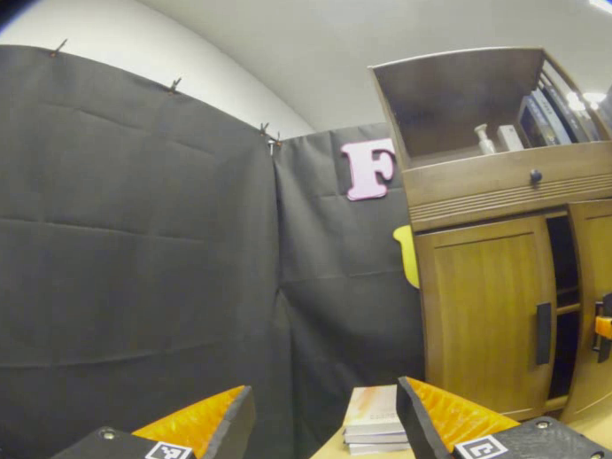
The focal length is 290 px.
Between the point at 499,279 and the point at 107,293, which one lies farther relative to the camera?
the point at 107,293

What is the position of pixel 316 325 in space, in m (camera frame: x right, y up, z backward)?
(0.051, -0.551, -1.354)

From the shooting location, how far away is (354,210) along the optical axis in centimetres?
144.6

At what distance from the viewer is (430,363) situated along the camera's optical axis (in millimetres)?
575

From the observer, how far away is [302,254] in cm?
146.0

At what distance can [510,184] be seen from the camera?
21.42 inches

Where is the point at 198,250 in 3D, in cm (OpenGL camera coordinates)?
(-43.0, -9.0, -107.3)

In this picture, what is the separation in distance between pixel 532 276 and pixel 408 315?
0.830m

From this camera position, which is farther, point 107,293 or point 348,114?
point 348,114

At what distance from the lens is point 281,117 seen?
2.836 m

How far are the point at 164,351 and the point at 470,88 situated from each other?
1.579 meters

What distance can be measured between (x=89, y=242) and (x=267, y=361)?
0.950 metres

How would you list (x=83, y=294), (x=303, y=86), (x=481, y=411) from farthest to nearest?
(x=303, y=86)
(x=83, y=294)
(x=481, y=411)

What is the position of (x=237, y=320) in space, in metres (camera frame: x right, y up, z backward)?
(-0.295, -0.434, -1.122)

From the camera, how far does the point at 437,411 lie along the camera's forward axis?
98 millimetres

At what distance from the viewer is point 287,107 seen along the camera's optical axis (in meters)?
3.066

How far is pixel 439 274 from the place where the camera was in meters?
0.606

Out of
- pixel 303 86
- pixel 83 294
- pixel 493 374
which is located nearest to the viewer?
pixel 493 374

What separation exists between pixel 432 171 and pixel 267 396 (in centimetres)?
123.8

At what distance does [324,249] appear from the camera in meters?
1.433

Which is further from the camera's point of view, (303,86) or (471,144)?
(303,86)

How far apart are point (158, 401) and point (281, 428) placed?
2.287 feet

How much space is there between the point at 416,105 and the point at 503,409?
4.100 ft
